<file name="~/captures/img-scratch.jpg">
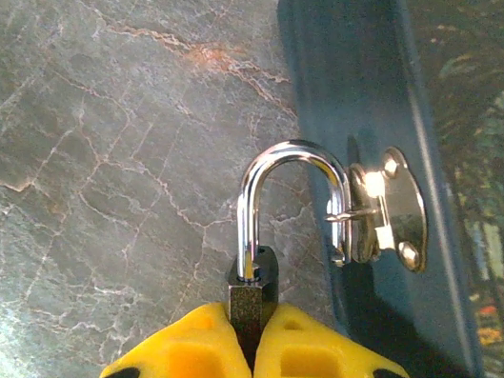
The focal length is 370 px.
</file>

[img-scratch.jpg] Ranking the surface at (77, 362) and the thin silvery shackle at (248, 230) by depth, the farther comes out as the surface at (77, 362).
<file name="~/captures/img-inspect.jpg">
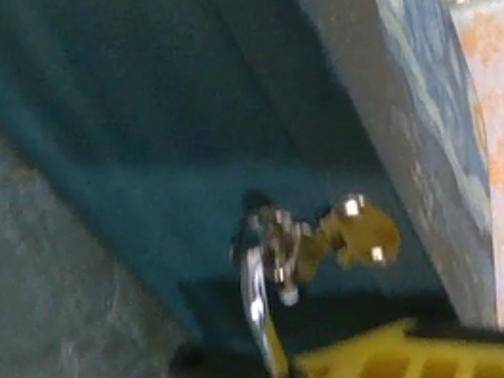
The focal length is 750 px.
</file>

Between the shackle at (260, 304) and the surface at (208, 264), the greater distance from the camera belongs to the surface at (208, 264).
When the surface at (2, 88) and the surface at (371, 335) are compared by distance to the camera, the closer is the surface at (2, 88).
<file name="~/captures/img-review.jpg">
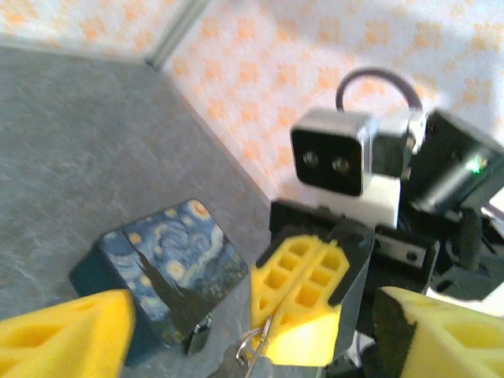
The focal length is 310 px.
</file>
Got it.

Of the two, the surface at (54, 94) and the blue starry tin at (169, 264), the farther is the surface at (54, 94).
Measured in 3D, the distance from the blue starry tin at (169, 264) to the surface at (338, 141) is 0.243 m.
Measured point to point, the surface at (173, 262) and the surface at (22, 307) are 0.141 m apart.
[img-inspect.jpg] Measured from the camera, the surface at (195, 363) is 0.174 m away.
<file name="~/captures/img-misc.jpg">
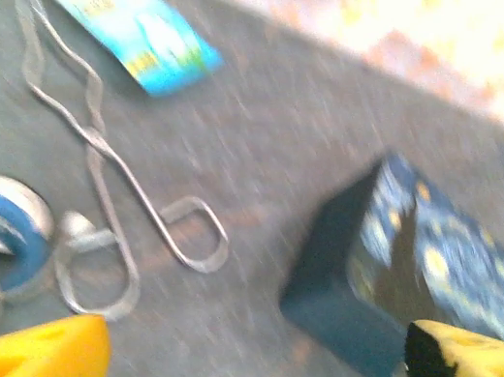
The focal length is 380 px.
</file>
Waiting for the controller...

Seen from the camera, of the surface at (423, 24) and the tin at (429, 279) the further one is the surface at (423, 24).
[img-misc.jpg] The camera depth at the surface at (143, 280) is 0.222 m.
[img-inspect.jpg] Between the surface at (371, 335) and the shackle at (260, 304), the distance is 0.039 m.
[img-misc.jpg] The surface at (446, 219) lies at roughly 0.273 m from the camera.
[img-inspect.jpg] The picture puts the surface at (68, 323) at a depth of 0.170 m.
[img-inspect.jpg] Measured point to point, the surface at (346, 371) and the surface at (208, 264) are 0.040 m apart.
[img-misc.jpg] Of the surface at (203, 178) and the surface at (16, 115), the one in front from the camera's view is the surface at (16, 115).
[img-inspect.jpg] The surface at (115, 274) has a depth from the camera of 0.188 m.
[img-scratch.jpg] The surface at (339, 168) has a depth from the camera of 0.080 m.
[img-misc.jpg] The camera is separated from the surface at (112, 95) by 0.271 m.
